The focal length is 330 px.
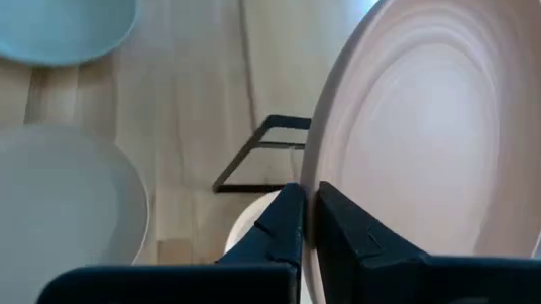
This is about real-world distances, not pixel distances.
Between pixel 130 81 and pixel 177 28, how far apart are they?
11.4 cm

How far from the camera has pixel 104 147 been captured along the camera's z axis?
0.36 metres

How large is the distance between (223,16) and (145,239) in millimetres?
351

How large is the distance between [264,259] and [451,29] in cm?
14.7

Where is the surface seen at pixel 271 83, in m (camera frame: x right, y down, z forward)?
(0.001, -0.065, 0.310)

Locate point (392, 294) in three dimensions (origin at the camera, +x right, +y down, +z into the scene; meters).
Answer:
(0.018, 0.021, 0.049)

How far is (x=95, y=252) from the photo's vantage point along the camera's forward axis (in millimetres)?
328

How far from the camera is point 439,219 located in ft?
0.59

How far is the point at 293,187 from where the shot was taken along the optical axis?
10.0 centimetres

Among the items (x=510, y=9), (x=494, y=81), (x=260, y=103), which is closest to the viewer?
(x=510, y=9)

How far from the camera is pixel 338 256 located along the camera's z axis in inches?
2.88

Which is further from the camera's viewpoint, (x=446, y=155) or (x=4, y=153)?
(x=4, y=153)

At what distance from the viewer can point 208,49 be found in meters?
0.48

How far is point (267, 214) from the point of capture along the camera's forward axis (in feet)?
0.26

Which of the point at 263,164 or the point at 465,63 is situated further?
the point at 263,164

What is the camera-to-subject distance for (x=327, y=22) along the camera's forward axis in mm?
378

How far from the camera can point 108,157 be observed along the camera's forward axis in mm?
364

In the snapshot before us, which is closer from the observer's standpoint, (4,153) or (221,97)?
(4,153)

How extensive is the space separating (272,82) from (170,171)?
16.9 centimetres

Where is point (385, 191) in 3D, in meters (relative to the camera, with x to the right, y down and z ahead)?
(0.055, 0.019, 0.157)

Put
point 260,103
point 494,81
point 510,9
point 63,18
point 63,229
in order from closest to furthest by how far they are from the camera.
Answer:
point 510,9 → point 494,81 → point 260,103 → point 63,229 → point 63,18

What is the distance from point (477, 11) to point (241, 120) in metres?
0.34

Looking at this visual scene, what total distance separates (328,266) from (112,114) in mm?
370
